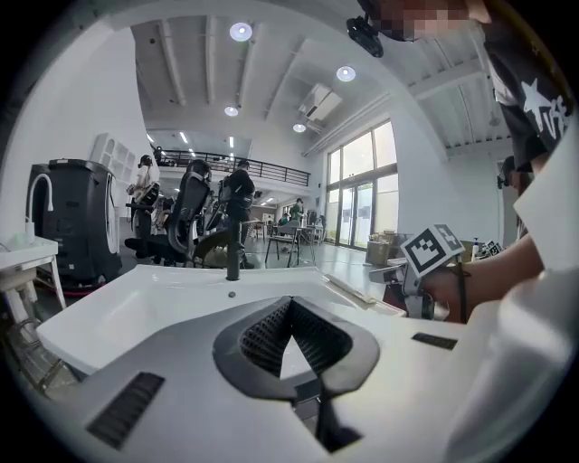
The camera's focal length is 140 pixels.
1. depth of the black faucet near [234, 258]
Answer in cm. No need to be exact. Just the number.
40
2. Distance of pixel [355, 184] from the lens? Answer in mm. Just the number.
4557
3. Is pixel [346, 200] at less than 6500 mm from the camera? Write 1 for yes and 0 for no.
1
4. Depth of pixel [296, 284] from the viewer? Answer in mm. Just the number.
422
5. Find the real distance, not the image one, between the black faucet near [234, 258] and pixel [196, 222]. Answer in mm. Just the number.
970
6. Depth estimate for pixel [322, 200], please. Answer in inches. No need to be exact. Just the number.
230
